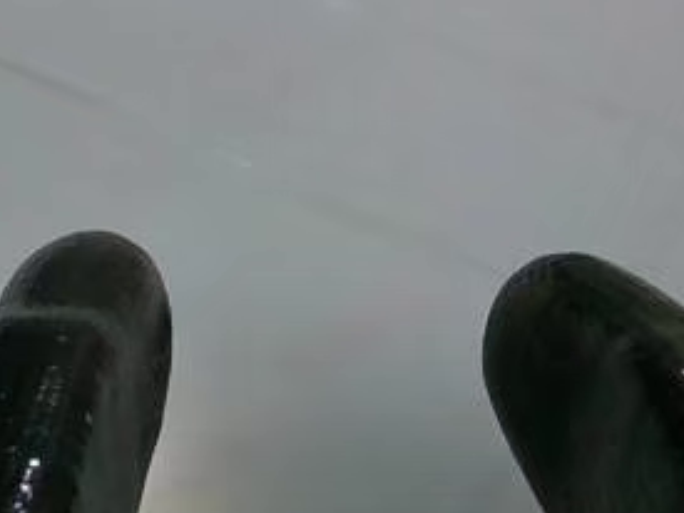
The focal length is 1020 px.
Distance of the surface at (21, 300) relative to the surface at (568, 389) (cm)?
4.8
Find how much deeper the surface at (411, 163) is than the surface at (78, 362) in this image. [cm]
20.2
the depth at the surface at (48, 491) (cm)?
6.2
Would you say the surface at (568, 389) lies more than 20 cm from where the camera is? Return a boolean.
false
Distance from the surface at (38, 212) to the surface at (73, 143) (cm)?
3.0
